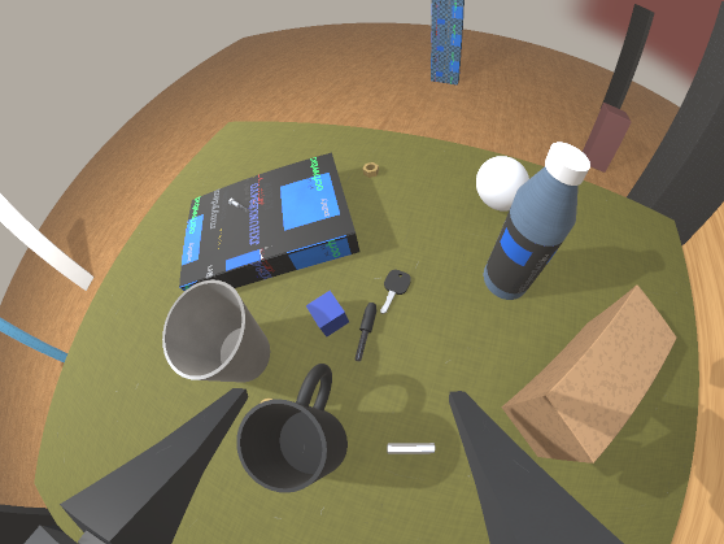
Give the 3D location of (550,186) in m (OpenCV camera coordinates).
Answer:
(0.125, -0.058, 0.164)

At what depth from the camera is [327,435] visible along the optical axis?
0.578 ft

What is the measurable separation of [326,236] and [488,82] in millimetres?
2586

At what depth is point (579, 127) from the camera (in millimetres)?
1627

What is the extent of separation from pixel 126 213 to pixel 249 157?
2067 millimetres

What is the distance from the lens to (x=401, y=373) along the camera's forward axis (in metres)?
0.258

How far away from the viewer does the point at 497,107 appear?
178.6cm

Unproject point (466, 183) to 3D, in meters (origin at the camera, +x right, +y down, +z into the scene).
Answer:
(0.138, -0.118, 0.364)

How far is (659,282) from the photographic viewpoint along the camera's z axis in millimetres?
252

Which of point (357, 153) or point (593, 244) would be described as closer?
point (593, 244)

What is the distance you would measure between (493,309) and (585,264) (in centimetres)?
14.4

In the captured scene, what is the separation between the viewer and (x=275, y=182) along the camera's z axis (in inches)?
14.00

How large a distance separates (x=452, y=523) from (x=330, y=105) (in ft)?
7.654

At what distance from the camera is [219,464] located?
0.228 meters

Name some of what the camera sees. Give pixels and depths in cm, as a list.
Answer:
- key (395, 286): 29.9 cm
- box (593, 382): 14.4 cm
- plug (366, 329): 27.2 cm
- cup (214, 335): 27.7 cm
- bottle (536, 222): 18.2 cm
- block (327, 313): 26.7 cm

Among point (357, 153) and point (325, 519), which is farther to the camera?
point (357, 153)

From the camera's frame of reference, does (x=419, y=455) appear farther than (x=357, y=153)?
No

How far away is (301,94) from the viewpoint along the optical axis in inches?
84.87
